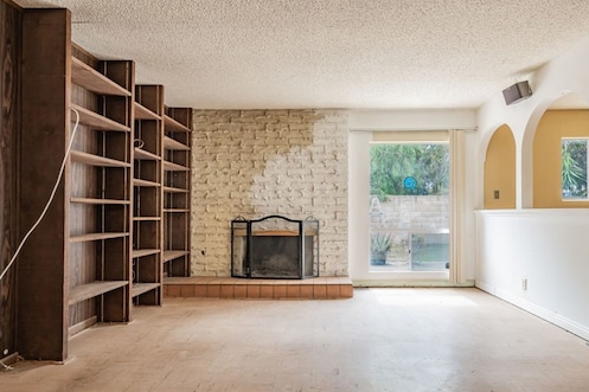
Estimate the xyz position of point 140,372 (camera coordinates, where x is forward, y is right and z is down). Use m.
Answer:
(2.72, -0.94, 1.09)

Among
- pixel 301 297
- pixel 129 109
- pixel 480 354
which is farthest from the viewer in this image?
pixel 301 297

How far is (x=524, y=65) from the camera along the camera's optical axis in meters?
3.82

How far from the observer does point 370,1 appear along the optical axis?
8.76ft

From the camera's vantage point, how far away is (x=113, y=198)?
401cm

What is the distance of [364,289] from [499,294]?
1627 mm

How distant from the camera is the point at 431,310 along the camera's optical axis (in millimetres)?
4269

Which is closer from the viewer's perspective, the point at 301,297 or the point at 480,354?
the point at 480,354

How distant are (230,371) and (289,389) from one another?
469 mm

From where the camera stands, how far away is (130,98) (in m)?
3.99

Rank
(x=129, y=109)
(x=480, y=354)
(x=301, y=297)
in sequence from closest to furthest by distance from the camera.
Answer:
(x=480, y=354) < (x=129, y=109) < (x=301, y=297)

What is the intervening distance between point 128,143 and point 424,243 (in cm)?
384

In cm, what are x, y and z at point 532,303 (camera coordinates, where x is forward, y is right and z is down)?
(406, 232, 105)

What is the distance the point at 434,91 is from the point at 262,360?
3.44 m

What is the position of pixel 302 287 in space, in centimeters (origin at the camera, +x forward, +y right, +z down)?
(507, 10, 107)

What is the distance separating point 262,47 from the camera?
351 centimetres

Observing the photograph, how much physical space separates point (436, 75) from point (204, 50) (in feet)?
7.20

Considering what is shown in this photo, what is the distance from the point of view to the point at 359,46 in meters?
3.43

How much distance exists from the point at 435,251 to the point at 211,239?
2.99 meters

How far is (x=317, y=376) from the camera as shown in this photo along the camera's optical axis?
2.57 m

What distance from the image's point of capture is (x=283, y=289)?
5.06 meters

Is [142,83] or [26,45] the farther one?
[142,83]

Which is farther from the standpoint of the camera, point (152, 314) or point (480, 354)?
point (152, 314)
